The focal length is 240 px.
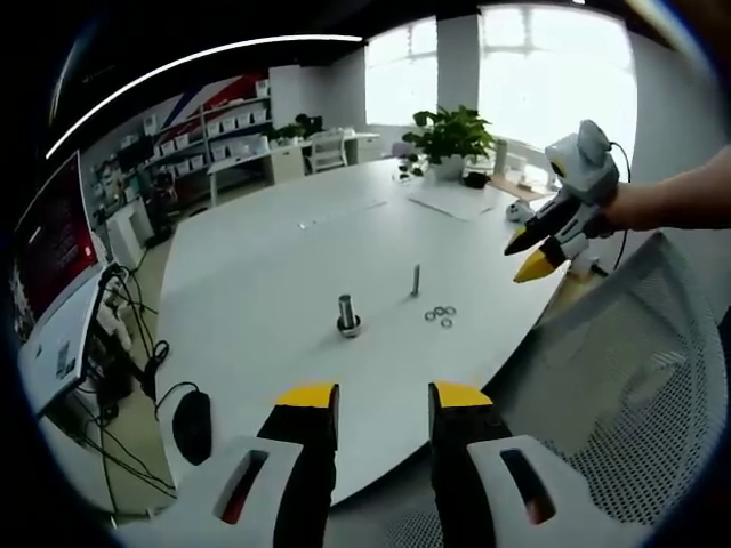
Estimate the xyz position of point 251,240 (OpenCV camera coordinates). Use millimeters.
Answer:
(-372, -107, 621)

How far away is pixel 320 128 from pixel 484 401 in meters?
4.22

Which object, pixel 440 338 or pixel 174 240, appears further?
pixel 174 240

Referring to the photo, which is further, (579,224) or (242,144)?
(242,144)

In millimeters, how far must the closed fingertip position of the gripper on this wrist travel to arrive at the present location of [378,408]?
184

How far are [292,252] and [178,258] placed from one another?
430 millimetres

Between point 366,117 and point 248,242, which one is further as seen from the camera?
point 366,117

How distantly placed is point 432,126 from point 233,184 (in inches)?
184.62

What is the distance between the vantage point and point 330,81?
12.835 ft

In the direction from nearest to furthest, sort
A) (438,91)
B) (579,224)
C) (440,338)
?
(579,224), (440,338), (438,91)

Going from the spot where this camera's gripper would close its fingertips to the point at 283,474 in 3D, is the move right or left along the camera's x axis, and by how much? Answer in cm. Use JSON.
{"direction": "left", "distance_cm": 2.3}

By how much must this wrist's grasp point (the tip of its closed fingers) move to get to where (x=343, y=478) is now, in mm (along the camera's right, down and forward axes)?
(-39, 171, 72)

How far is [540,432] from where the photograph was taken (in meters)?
0.20

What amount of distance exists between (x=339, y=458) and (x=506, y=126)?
2.83 metres

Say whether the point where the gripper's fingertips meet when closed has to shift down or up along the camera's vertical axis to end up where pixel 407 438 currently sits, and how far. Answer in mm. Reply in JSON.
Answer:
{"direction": "down", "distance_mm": 138}

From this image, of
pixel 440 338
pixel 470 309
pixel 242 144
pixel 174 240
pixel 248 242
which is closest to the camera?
pixel 440 338

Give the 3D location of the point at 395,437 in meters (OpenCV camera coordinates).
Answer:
(0.017, 0.187, 0.238)

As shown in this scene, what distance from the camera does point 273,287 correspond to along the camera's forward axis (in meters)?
0.46

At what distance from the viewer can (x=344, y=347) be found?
34.5 cm

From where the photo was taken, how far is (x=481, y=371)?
30.2cm

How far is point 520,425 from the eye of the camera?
229 mm

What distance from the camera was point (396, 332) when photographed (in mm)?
365

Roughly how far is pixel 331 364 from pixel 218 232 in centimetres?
67.4

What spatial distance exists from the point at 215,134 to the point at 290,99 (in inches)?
69.85

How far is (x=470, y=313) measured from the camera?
0.39 meters

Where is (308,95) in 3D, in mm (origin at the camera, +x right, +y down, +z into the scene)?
(-1596, -4025, 4064)

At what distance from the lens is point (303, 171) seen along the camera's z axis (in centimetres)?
279.7
